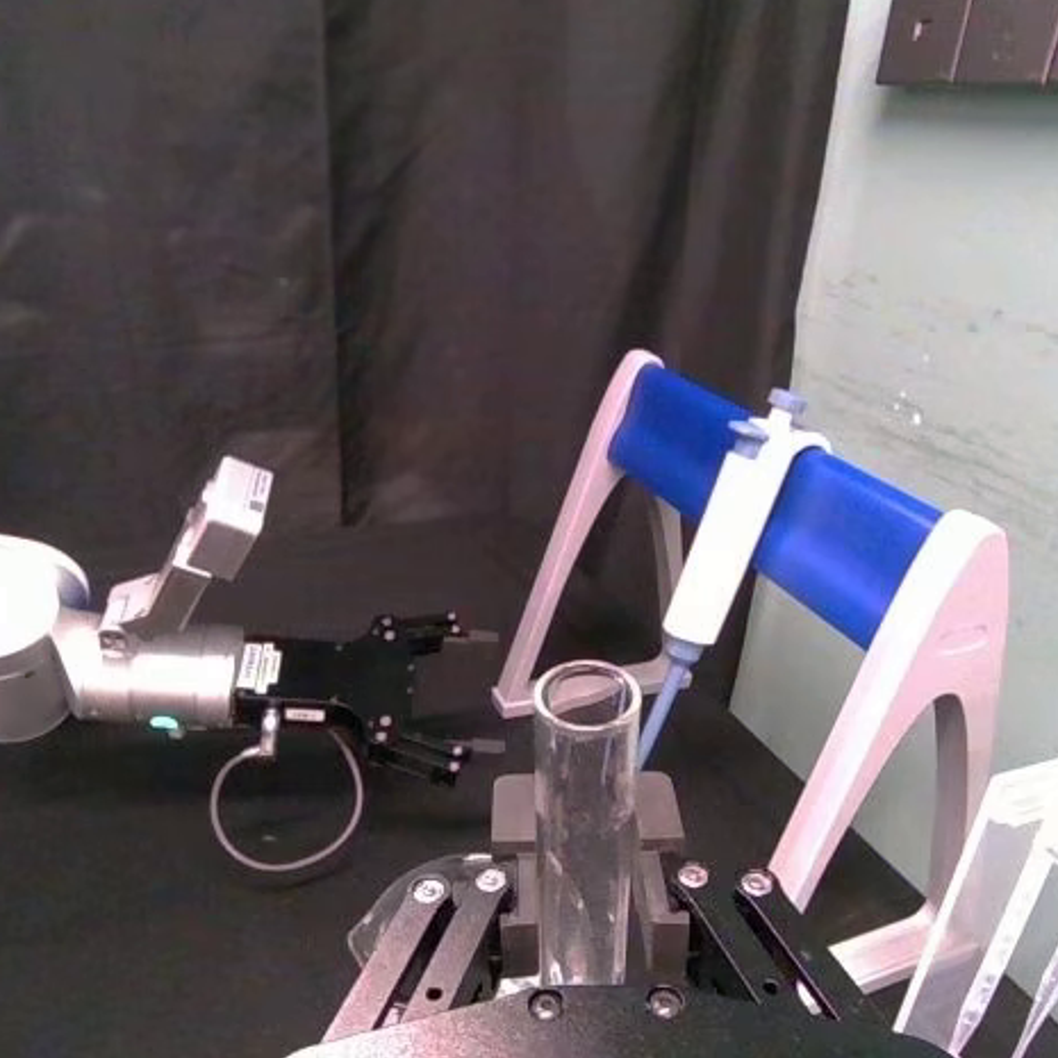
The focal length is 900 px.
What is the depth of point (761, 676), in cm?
113.7
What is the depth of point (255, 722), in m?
0.494
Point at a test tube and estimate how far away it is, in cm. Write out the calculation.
Position in the image: (585, 751)
Edges: (535, 824), (638, 824)
Apparent span = 638 − 535 = 103 px
Physical span ≈ 1.6 cm
Depth = focal length × physical span / apparent span = 900 × 1.6 / 103 = 14.0 cm
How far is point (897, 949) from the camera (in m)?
0.487
